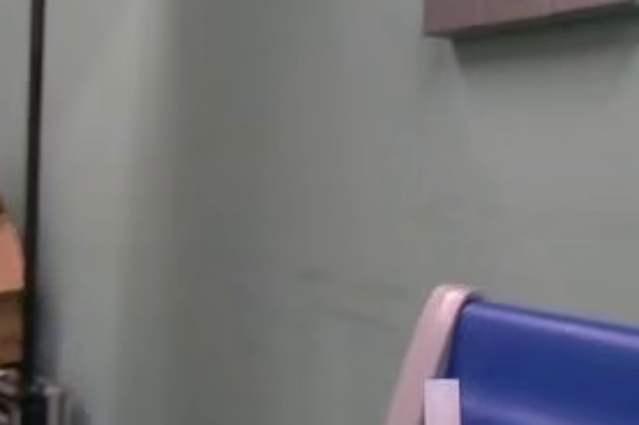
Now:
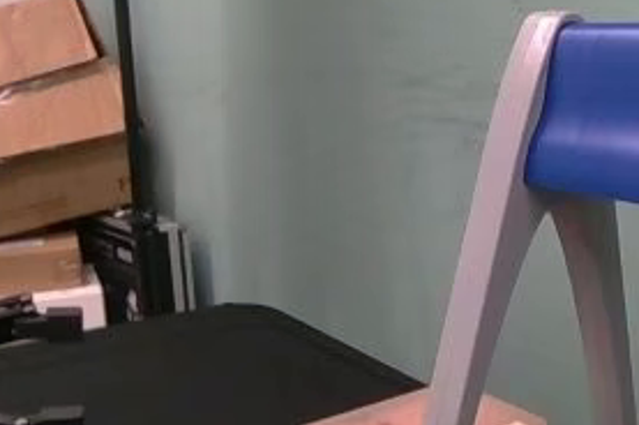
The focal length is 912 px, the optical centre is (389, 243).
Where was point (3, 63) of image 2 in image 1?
out of view
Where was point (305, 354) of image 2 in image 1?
out of view
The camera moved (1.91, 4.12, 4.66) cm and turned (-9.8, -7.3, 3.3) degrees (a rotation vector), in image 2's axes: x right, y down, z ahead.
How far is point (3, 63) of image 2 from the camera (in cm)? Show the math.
Match in image 1: out of view, so can't triangulate
Depth ≈ 178.2 cm
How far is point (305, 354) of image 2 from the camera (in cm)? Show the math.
Match in image 1: out of view, so can't triangulate
Depth ≈ 76.4 cm
